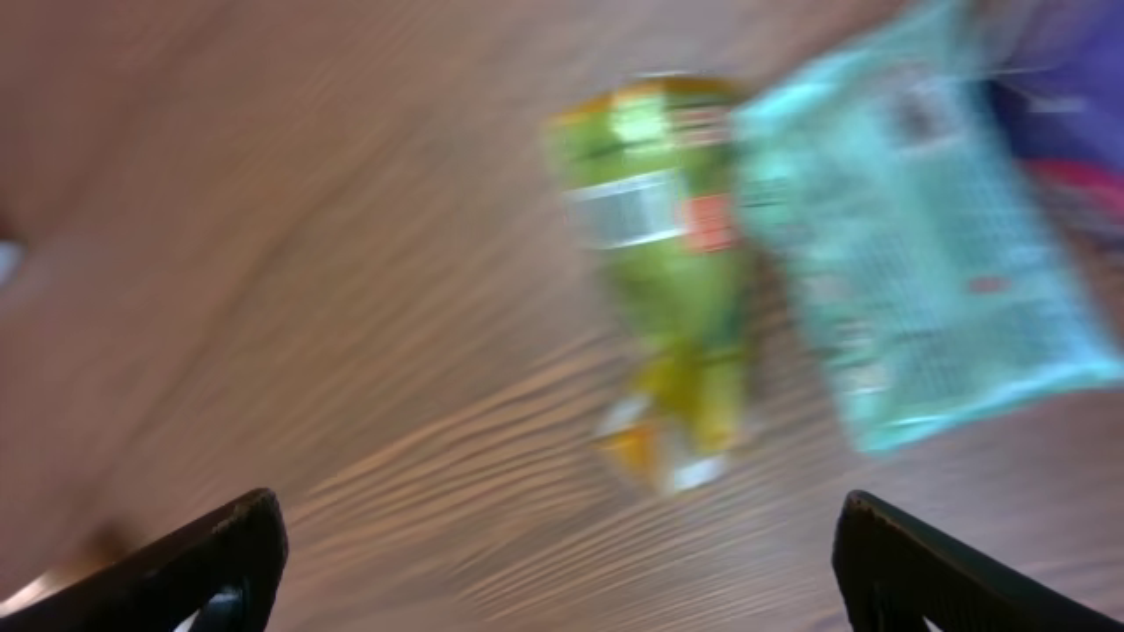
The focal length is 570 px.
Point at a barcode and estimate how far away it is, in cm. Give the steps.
Position in the image: (626, 209)
Endpoints: (622, 179), (635, 242)
Apparent span = √((635 − 622)² + (242 − 179)²) = 64 px
Actual span ≈ 1.9 cm
Depth = focal length × actual span ÷ apparent span = 570 × 1.9 ÷ 64 = 16.9 cm
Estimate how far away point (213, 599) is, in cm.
7.8
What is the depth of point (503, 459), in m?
0.280
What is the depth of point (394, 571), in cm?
32.8
